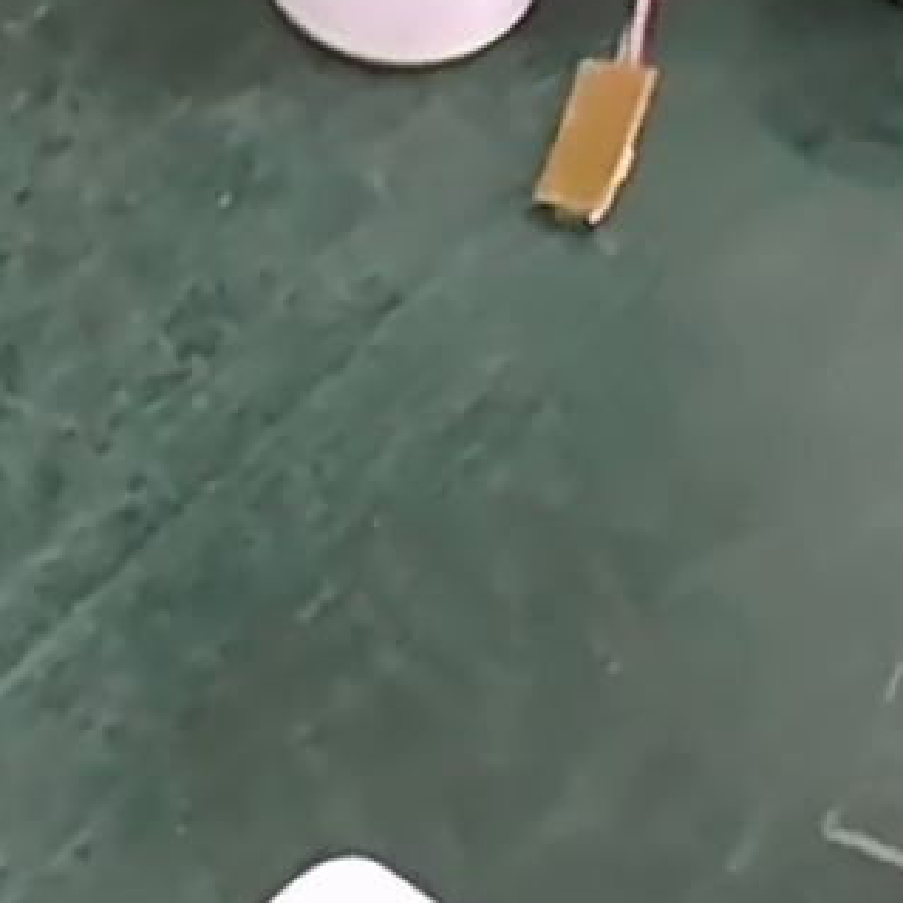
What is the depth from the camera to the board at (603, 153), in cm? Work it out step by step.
Edge pixels: (627, 60), (566, 223)
Real size parallel to the image plane ≈ 3.4 cm
Size in pixels = √((627 − 566)² + (223 − 60)²) = 174 px
Focal length ≈ 1960 px
Depth = focal length × real size / size in pixels = 1960 × 3.4 / 174 = 38.3 cm
